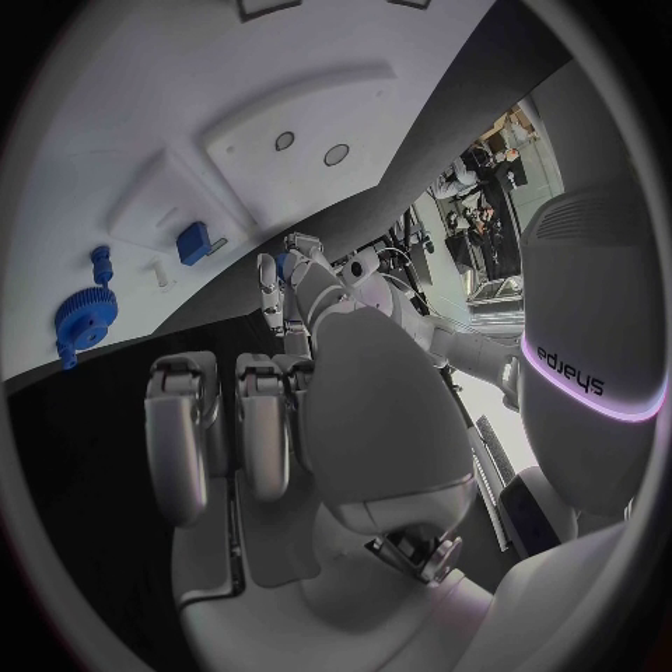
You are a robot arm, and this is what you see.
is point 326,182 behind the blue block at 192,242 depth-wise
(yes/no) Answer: yes
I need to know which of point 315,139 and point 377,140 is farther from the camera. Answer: point 377,140
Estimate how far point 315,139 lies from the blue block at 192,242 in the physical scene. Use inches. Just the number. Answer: 3.9
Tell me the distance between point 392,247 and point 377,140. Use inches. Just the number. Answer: 28.2
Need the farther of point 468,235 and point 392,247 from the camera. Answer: point 468,235
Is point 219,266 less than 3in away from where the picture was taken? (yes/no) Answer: no
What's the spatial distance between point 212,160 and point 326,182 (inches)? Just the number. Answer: 4.4
